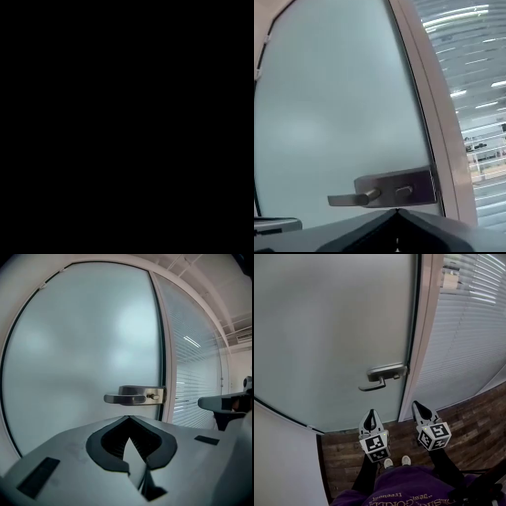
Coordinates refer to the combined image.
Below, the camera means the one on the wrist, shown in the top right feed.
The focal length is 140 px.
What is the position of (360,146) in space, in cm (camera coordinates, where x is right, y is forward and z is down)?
(-4.7, 32.5, 4.8)

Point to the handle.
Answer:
(381,192)

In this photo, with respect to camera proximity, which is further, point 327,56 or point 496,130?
point 327,56

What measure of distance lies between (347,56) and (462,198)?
459mm

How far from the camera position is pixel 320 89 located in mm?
417

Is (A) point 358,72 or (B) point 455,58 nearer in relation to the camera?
(B) point 455,58

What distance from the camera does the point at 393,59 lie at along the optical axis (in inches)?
12.86

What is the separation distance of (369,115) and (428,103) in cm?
14.4

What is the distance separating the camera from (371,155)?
0.310m

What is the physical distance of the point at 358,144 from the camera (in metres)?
0.327

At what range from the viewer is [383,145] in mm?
302

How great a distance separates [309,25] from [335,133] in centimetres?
58.0

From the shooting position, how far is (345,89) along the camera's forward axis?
1.225 feet

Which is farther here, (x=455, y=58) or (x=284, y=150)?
(x=284, y=150)

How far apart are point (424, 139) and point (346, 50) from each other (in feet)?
1.158

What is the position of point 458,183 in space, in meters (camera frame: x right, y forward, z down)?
(0.130, 0.195, 0.095)

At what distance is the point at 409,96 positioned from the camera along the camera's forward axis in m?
0.292

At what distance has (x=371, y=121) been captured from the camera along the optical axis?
32.4 cm
